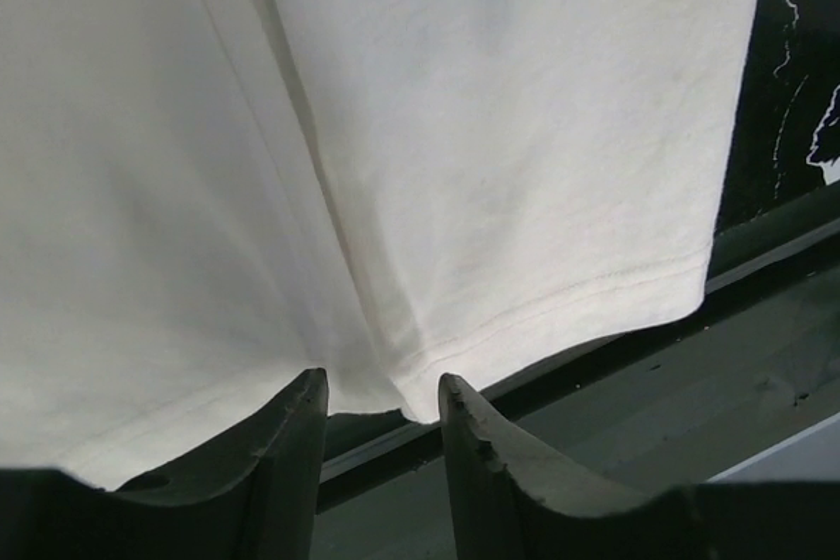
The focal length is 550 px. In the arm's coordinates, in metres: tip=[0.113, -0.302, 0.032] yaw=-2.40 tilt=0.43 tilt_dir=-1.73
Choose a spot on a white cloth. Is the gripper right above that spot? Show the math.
White cloth: pixel (178, 225)
Where the gripper would land: (364, 355)
Gap right in the picture ≈ -0.044 m
Gap up in the picture ≈ 0.044 m
Picture right, in the arm's axes = (cos(yaw), sin(yaw)) = (cos(-2.40), sin(-2.40)) = (-0.737, -0.675)
Picture up, in the arm's axes = (-sin(yaw), cos(yaw)) = (0.675, -0.737)
Move = gap right · picture right + gap up · picture up = -0.044 · (-0.737, -0.675) + 0.044 · (0.675, -0.737) = (0.062, -0.003) m
New position = tip + move = (0.113, -0.302) + (0.062, -0.003) = (0.175, -0.305) m
Length of the move = √(0.062² + (-0.003)²) = 0.062 m
Lined up (within 0.02 m)? 0.062 ≥ 0.02, so no
